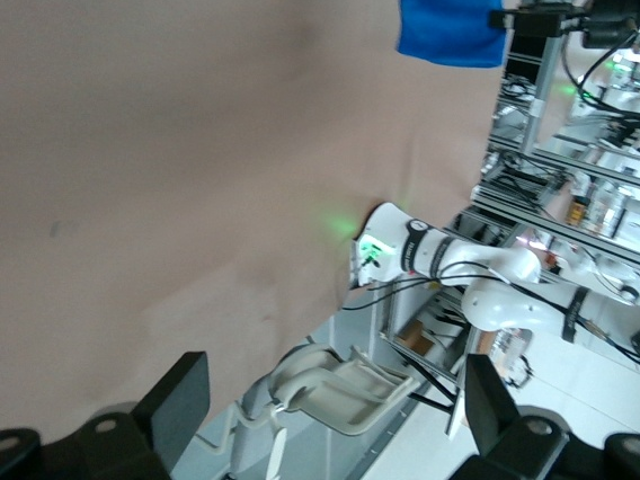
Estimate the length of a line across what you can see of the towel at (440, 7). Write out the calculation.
Actual span ≈ 12.3 cm
Endpoints: (400, 7), (501, 9)
Span in pixels = √((501 - 400)² + (9 - 7)²) = 101 px
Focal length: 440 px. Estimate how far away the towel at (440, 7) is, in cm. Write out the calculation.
Distance = focal length × actual span / span in pixels = 440 × 12.3 / 101 = 53.6 cm
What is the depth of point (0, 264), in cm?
45.5
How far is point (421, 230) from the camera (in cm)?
99.6
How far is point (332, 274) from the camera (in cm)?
100.4
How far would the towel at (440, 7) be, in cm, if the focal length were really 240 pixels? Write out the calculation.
Distance = focal length × actual span / span in pixels = 240 × 12.3 / 101 = 29.2 cm
